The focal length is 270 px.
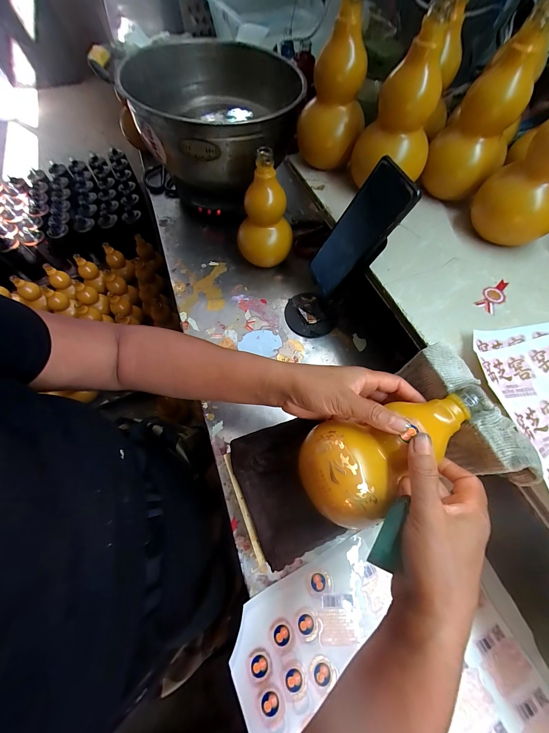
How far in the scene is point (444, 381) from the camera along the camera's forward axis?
257 mm

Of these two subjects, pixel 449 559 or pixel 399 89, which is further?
pixel 399 89

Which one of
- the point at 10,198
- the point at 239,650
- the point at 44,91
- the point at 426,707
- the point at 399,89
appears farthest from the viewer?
the point at 44,91

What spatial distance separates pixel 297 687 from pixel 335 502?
20.3 cm

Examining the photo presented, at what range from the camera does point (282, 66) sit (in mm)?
500

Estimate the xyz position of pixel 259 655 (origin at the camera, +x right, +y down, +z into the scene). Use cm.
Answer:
(-1.6, 29.4, 27.3)

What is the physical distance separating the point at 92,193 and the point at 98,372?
1.19m

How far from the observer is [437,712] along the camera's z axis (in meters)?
0.15

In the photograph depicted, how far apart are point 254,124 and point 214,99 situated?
20.0cm

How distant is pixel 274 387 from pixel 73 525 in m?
0.19

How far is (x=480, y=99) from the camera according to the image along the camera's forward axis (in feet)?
1.06

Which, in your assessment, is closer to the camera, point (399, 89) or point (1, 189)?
point (399, 89)

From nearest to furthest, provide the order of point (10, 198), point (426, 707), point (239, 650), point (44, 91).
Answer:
point (426, 707) → point (239, 650) → point (10, 198) → point (44, 91)

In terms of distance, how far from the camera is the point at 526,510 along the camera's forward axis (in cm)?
35.6

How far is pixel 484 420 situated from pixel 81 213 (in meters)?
1.40

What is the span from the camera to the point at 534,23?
0.909 feet

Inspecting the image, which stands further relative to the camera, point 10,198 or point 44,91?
point 44,91

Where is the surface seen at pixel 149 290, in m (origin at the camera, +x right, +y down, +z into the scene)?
(-0.449, -0.274, 0.962)

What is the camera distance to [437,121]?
0.38 metres

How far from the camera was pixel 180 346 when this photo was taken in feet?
1.00

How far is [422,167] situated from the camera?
379mm

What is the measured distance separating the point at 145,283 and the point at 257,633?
99.8 centimetres

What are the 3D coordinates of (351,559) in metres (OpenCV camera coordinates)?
(0.091, 0.228, 0.317)
